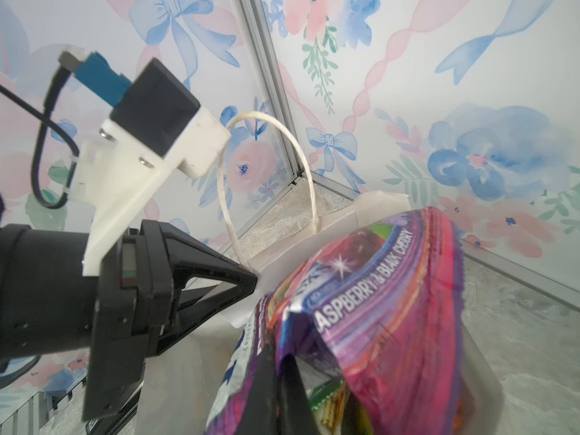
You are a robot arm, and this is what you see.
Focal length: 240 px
Guess how far the spot at x=303, y=368 is from the lens.
Approx. 8.0 cm
what's the real distance the spot at x=309, y=371 to the spot at x=323, y=109
Approx. 49.2 cm
depth from camera for the spot at x=531, y=109
Approx. 27.8 cm
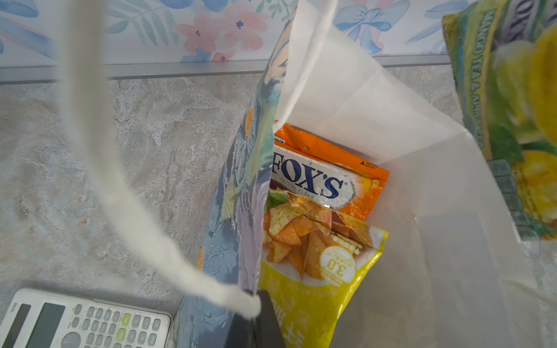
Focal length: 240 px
Guess how far the spot at x=70, y=18 is from the lens.
Approx. 27.5 cm
what's the real distance the spot at x=299, y=198 to the spot at x=322, y=143
Approx. 6.0 cm
depth from camera for the spot at x=1, y=12
Approx. 25.6 cm
